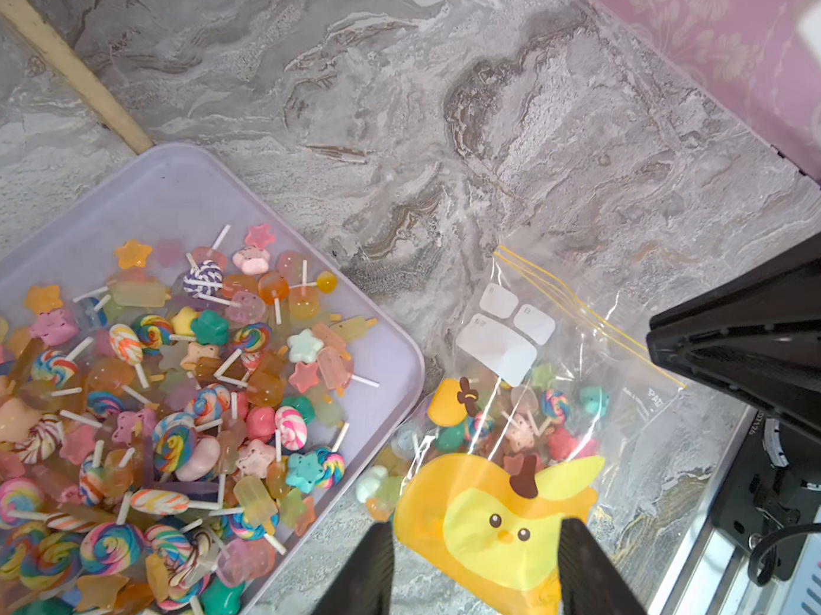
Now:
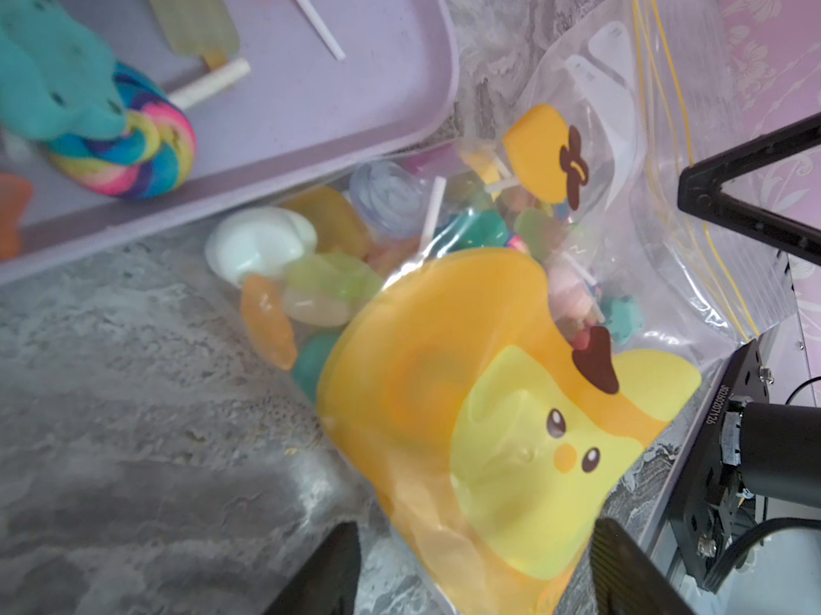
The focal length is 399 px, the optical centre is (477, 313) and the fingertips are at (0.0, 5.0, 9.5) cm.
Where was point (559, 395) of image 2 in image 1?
[498, 505]
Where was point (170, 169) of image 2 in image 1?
[338, 473]
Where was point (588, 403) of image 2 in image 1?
[516, 506]
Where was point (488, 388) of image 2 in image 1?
[456, 513]
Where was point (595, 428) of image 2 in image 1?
[520, 519]
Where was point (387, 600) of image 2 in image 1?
[470, 605]
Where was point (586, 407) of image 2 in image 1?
[514, 508]
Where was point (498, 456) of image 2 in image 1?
[468, 541]
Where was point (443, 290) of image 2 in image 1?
[422, 483]
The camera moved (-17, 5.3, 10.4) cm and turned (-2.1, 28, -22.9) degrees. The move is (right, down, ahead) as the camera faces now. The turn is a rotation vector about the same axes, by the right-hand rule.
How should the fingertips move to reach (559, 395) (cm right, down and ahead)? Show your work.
Match in image 1: (498, 505)
Lens distortion: small
With the camera's turn undone = (498, 505) rotated by (2.1, -28, 22.9) degrees = (209, 465)
Shift in x = 209 - 559 = -350 px
Pixels from centre = 209 - 477 = -268 px
Depth = (focal length * move right - pixels from centre * move ahead) / shift = (399 * (-17) - (-268) * 10.4) / (-350) = (-6783 - (-2787.2)) / (-350) = -3995.8 / (-350) = 11.4 cm
Right of the camera = (x - centre x) * depth / focal length = (559 - 477) * 11.4 / 399 = 2.3 cm
Down from the camera = (y - centre y) * depth / focal length = (395 - 313) * 11.4 / 399 = 2.3 cm
From the fingertips = (right, down, depth) - fingertips = (2.3, 2.3, 11.4) - (0.0, 5.0, 9.5) = (2.3, -2.7, 1.9) cm
Between the fingers? no
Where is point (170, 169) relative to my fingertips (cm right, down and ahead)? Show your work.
Match in image 1: (338, 473)
Lens distortion: small, but non-square pixels can throw off triangulation
Depth: about 8.4 cm
Right of the camera: about -6.4 cm
Down from the camera: about -2.8 cm
From the fingertips = (right, down, depth) - fingertips = (-6.4, -2.8, 8.4) - (0.0, 5.0, 9.5) = (-6.4, -7.8, -1.1) cm
Between the fingers? no
